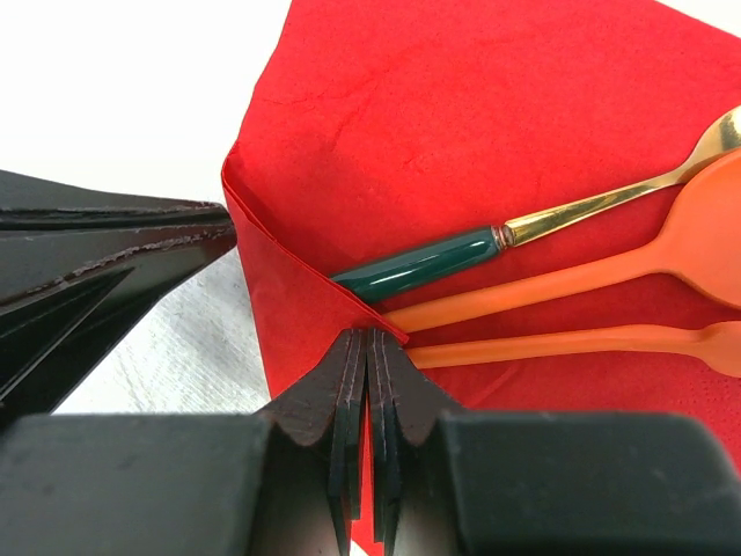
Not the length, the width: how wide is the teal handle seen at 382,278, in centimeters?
The teal handle seen at 382,278: about 1.1 centimeters.
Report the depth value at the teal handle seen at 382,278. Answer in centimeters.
It's roughly 14.7 centimeters from the lens.
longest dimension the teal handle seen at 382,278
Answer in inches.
1.9 inches or so.
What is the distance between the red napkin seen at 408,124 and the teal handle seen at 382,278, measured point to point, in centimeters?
My estimate is 5.0 centimeters.
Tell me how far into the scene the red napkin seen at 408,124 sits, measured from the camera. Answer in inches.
Around 5.7 inches.
